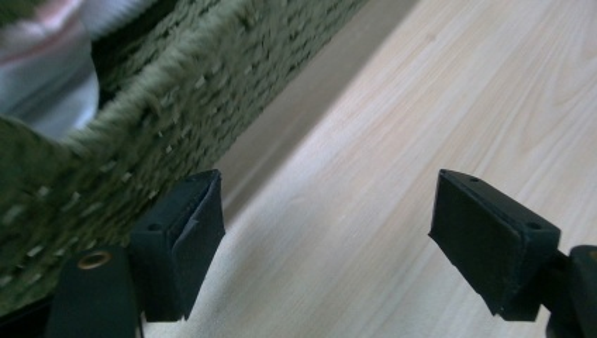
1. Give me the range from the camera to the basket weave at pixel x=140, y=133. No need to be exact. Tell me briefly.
Estimated at 8 centimeters.
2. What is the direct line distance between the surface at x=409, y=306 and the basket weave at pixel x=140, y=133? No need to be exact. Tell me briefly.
Best guess: 13 centimeters.
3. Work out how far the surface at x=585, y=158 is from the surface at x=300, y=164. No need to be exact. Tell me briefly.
About 16 centimeters, straight-line.
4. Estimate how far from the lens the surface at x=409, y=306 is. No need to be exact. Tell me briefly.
Roughly 14 centimeters from the viewpoint.
